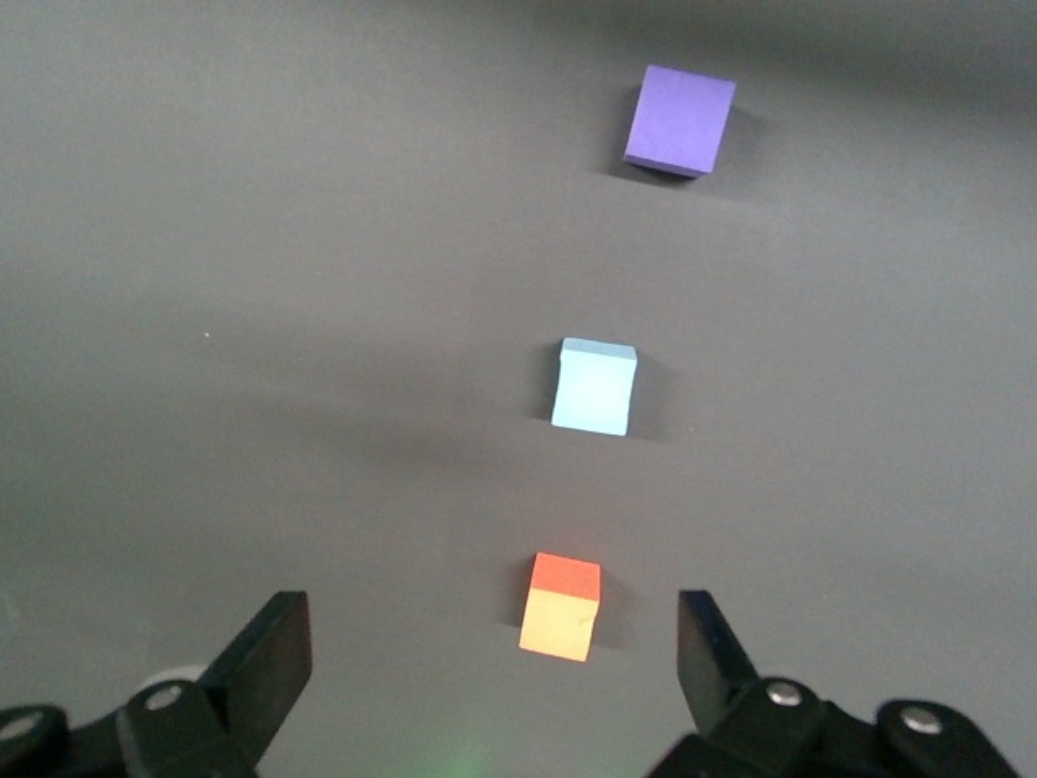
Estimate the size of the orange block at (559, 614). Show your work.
True size ≈ 8.3 cm
Opposite edges: (552, 654), (571, 560)
Apparent size = √((571 − 552)² + (654 − 560)²) = 96 px
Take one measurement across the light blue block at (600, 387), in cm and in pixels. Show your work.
True size ≈ 5.5 cm
Opposite edges: (560, 381), (630, 392)
Apparent size = √((630 − 560)² + (392 − 381)²) = 71 px
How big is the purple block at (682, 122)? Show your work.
True size ≈ 6.2 cm
Opposite edges: (635, 110), (722, 132)
Apparent size = √((722 − 635)² + (132 − 110)²) = 90 px
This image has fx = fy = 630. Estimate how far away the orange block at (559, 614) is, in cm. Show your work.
Distance from the camera = focal length × true size / apparent size = 630 × 8.3 / 96 = 54.5 cm
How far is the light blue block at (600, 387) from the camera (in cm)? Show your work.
Distance from the camera = focal length × true size / apparent size = 630 × 5.5 / 71 = 48.8 cm
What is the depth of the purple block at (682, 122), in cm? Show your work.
Distance from the camera = focal length × true size / apparent size = 630 × 6.2 / 90 = 43.4 cm
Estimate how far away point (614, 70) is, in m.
0.484
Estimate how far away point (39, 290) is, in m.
0.589
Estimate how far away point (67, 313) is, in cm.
59.1
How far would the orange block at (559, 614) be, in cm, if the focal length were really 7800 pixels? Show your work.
Distance from the camera = focal length × true size / apparent size = 7800 × 8.3 / 96 = 674.4 cm
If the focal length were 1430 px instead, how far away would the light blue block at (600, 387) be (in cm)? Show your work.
Distance from the camera = focal length × true size / apparent size = 1430 × 5.5 / 71 = 110.8 cm
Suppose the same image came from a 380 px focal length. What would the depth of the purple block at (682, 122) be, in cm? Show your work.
Distance from the camera = focal length × true size / apparent size = 380 × 6.2 / 90 = 26.2 cm
